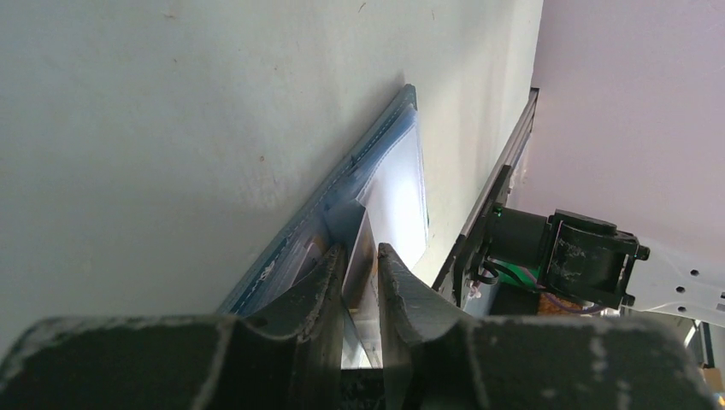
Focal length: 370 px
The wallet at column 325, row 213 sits 13.4 cm from the camera.
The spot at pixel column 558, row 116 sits 62.2 cm from the camera.
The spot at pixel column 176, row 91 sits 8.1 cm from the camera.
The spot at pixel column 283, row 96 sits 11.1 cm from the camera.
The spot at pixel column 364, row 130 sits 15.6 cm from the camera.
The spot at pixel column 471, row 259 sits 38.5 cm from the camera.
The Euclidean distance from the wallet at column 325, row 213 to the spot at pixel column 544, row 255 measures 33.3 cm.
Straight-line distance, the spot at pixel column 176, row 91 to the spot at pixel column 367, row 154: 8.0 cm.
